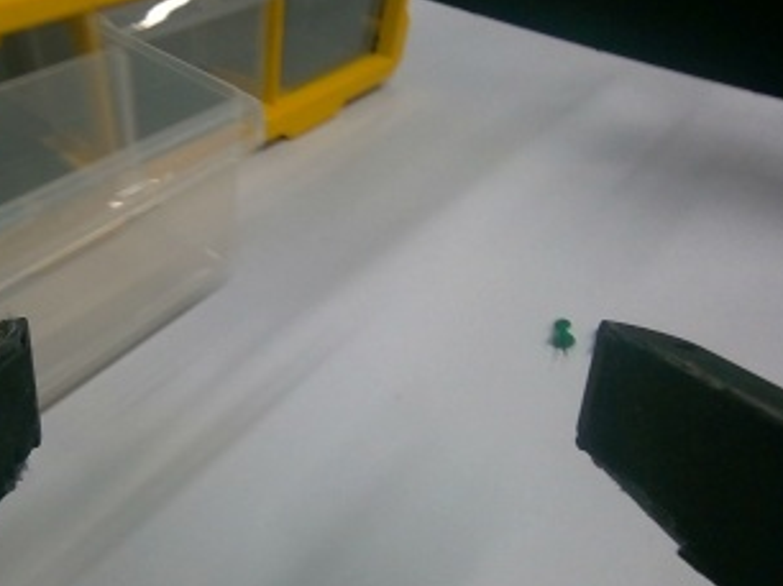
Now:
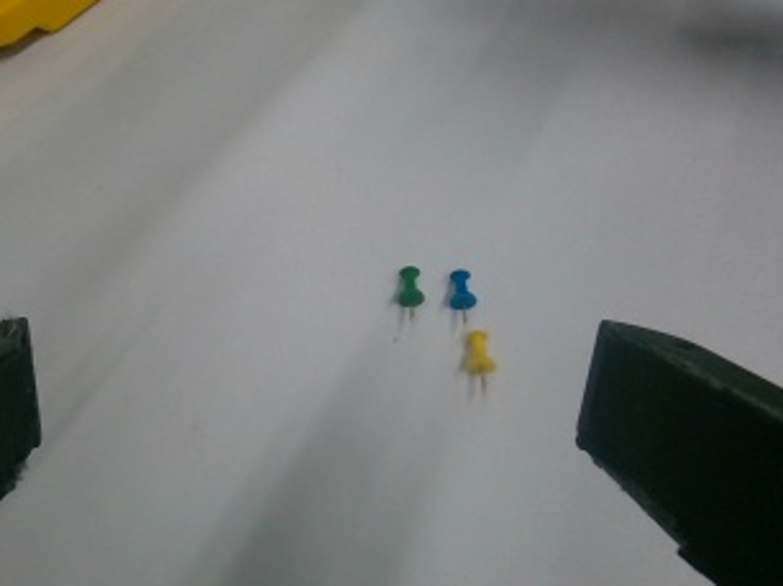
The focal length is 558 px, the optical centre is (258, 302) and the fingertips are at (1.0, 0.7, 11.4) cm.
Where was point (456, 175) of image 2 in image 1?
[599, 263]
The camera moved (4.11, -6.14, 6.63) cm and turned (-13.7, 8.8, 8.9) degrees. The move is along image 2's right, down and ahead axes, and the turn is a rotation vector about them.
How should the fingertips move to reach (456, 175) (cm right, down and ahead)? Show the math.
In image 1: (599, 263)
Lens distortion: small
Corrected for the turn = (599, 263) rotated by (13.7, -8.8, -8.9) degrees = (486, 87)
Shift in y = 87 - 175 = -88 px
Pixels from centre = 87 - 302 = -215 px
Depth = (focal length · move down - pixels from centre · move ahead) / shift = (558 · (-6.14) - (-215) · 6.63) / (-88) = (-3426.12 - (-1425.45)) / (-88) = -2000.67 / (-88) = 22.7 cm
Right of the camera = (x - centre x) · depth / focal length = (456 - 258) · 22.7 / 558 = 8.1 cm
Down from the camera = (y - centre y) · depth / focal length = (175 - 302) · 22.7 / 558 = -5.2 cm
From the fingertips = (right, down, depth) - fingertips = (8.1, -5.2, 22.7) - (1.0, 0.7, 11.4) = (7.1, -5.9, 11.3) cm
Is that point where the fingertips would close? no
